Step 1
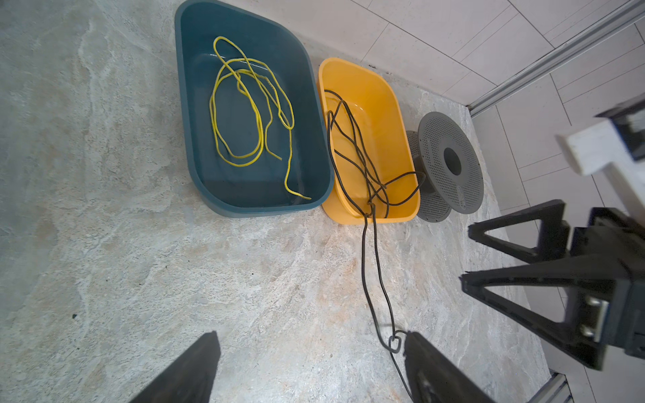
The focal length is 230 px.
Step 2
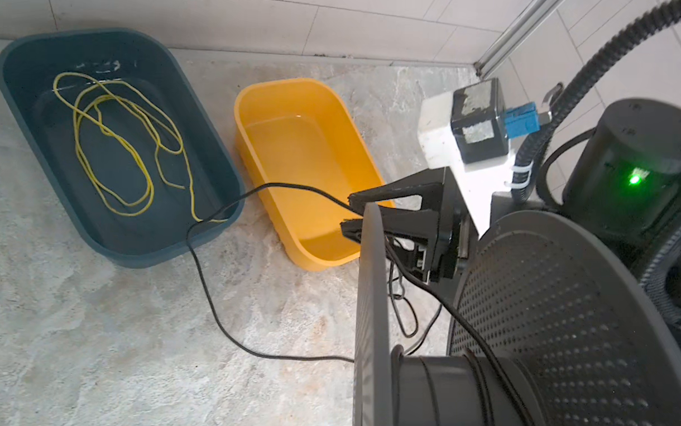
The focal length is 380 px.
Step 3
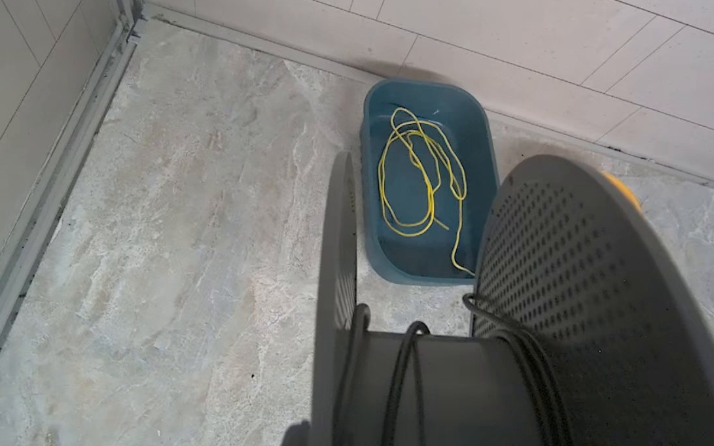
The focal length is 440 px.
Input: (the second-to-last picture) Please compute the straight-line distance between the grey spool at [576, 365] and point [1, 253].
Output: approximately 492 mm
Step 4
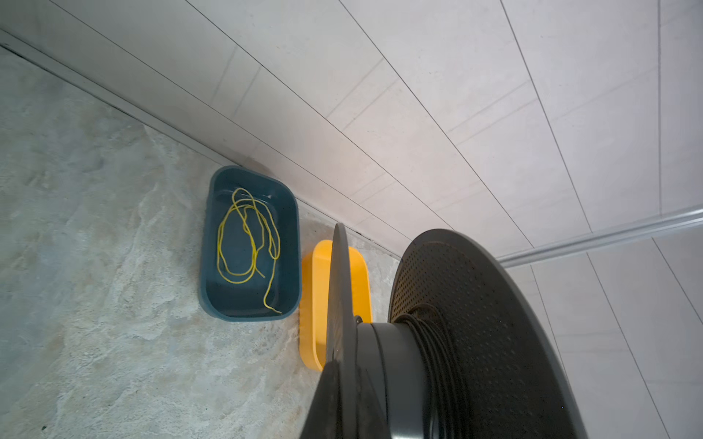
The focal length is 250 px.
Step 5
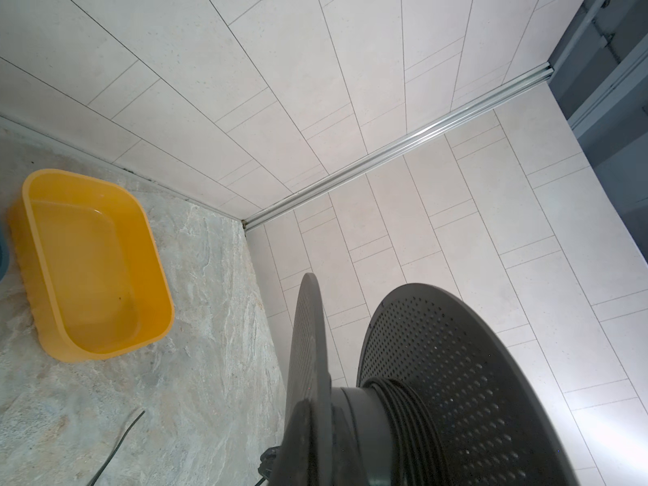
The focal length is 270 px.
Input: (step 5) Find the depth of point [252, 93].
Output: approximately 521 mm
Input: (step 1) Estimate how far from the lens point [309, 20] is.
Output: approximately 421 mm
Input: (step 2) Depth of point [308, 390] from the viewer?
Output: approximately 446 mm
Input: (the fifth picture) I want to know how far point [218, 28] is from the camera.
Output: approximately 406 mm
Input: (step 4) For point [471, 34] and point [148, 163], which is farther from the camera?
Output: point [148, 163]
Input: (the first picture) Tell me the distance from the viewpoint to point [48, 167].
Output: approximately 210 mm
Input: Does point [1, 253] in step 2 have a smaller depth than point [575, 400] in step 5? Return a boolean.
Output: true
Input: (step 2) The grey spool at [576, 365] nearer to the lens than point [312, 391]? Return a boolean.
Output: true
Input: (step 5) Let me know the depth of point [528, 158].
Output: approximately 764 mm
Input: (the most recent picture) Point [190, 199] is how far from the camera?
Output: approximately 718 mm
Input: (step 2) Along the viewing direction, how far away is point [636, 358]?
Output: approximately 78 mm
